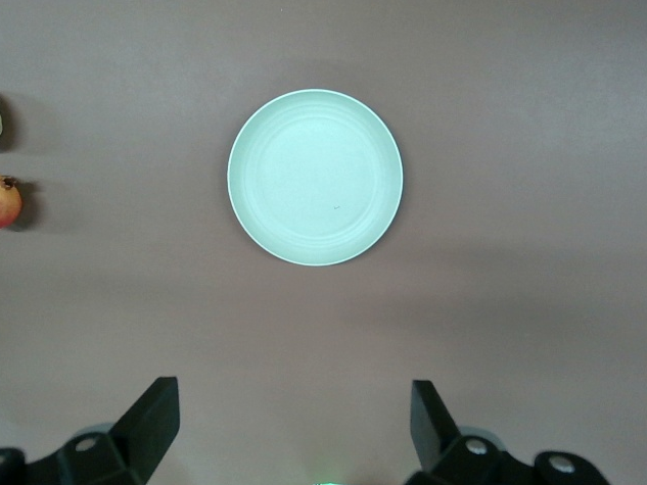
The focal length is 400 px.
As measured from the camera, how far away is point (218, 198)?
546 mm

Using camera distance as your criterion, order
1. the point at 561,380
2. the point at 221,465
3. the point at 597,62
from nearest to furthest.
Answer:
the point at 597,62
the point at 561,380
the point at 221,465

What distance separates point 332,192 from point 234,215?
14.0cm

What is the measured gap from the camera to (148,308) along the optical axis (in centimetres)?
59.0

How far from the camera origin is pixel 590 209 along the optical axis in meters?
0.53

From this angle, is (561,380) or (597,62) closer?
(597,62)

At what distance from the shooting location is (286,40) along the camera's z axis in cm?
49.3

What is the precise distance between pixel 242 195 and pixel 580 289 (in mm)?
489

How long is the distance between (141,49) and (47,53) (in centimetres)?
12.4

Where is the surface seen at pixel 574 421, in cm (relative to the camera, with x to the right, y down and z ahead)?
(39.0, 27.7, 60.5)

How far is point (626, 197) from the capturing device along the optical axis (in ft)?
1.71

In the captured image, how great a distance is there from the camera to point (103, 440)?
0.362 ft

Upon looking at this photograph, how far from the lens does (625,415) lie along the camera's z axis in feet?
1.97

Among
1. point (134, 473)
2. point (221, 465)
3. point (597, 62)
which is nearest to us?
point (134, 473)

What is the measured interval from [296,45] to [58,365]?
0.60m

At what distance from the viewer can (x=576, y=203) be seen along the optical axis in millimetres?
526

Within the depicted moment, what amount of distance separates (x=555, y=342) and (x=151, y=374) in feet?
2.02

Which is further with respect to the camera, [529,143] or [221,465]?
[221,465]

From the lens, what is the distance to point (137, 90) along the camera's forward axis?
515 mm

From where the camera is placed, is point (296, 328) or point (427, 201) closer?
point (427, 201)

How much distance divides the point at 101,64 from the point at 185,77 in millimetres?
110

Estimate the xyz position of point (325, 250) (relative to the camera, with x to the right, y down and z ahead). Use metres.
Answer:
(0.003, 0.011, 0.538)

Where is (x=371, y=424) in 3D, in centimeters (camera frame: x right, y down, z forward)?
(7.6, 28.7, 62.0)
